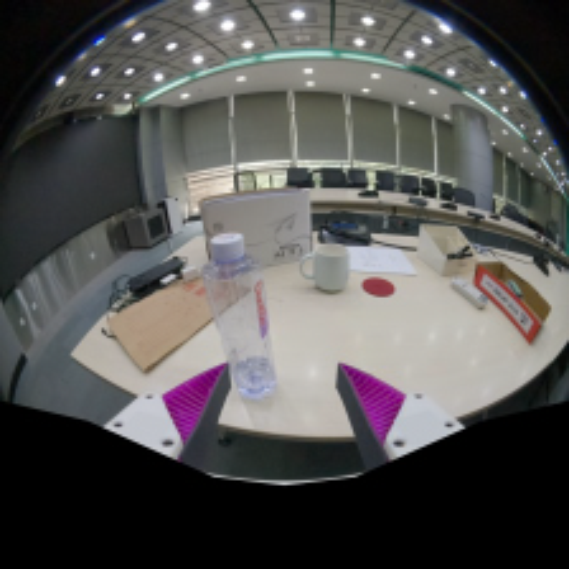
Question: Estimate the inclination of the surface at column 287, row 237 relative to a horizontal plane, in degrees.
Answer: 89

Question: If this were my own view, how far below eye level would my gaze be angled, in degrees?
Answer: 31

